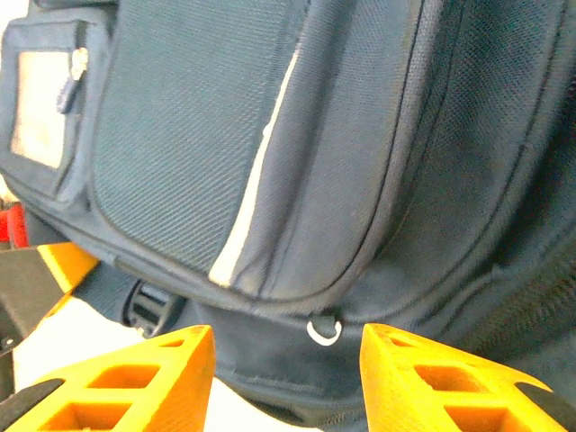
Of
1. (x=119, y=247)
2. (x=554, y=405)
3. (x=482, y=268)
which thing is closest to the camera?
(x=554, y=405)

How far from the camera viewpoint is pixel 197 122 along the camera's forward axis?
0.467ft

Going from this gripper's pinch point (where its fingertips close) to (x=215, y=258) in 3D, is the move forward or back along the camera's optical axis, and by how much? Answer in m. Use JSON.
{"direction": "forward", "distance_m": 0.039}

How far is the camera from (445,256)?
11.2 centimetres

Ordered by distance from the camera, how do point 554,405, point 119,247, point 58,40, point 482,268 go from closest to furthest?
point 554,405 → point 482,268 → point 119,247 → point 58,40

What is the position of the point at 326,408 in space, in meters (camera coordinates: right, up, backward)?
(0.016, -0.076, -0.137)

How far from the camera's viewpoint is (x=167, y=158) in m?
0.151

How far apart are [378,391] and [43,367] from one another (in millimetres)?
407

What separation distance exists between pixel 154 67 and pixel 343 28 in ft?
0.305

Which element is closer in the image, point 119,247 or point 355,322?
point 355,322

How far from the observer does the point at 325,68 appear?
4.40 inches

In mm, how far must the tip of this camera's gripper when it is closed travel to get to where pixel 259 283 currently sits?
35

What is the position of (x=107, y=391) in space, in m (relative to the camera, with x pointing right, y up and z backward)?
(-0.031, -0.031, -0.060)

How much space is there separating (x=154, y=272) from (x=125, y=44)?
0.366 ft

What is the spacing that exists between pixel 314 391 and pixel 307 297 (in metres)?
0.049

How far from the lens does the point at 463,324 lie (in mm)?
114

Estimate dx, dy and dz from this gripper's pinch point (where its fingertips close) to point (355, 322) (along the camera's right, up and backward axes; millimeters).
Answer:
(25, -6, -34)

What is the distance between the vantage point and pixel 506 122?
101 mm

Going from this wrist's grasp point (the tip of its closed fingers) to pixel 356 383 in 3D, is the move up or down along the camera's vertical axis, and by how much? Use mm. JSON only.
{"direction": "down", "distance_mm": 30}

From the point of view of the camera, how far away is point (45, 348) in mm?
360

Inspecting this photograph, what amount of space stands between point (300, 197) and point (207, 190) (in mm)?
40

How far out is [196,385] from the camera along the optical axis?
0.080 m

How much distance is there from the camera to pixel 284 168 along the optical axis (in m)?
0.117

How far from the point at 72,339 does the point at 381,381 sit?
34.1 centimetres

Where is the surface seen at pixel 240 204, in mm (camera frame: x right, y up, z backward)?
(-16, 3, -127)

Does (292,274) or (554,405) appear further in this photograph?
(292,274)
